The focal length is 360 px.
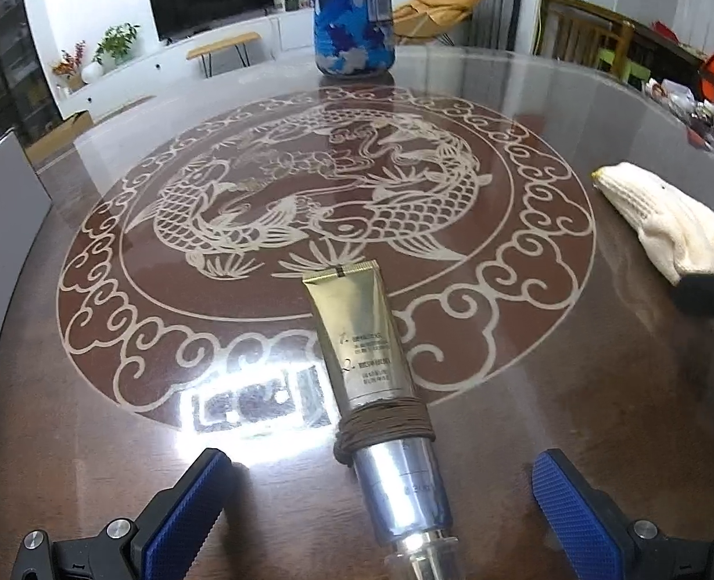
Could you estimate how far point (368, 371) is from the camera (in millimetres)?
114

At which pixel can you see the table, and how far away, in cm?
(650, 411), 10.6 cm

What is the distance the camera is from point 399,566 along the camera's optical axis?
0.08 metres

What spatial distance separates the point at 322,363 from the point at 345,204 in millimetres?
94

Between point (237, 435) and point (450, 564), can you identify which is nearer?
point (450, 564)

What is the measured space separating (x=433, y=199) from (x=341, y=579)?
17.9 cm

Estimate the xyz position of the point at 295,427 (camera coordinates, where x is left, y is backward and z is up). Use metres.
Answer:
(0.022, -0.118, -0.048)

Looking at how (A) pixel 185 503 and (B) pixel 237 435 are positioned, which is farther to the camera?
(B) pixel 237 435

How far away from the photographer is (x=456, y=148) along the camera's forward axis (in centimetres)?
22.5

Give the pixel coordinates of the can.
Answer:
(352, 7)

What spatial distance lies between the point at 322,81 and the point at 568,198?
10.90 inches

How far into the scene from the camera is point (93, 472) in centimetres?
10.7

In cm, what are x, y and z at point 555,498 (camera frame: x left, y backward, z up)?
(-5.7, -7.7, -5.7)

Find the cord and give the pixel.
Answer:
[383,425]

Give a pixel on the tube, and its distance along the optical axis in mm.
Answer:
(372, 377), 113 mm

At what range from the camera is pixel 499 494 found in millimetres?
97

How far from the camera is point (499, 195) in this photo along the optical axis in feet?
0.62

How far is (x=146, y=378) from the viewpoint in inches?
5.28

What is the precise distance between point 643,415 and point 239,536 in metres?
0.17

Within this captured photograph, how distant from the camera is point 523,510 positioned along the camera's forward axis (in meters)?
0.09

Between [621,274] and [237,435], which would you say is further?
[621,274]
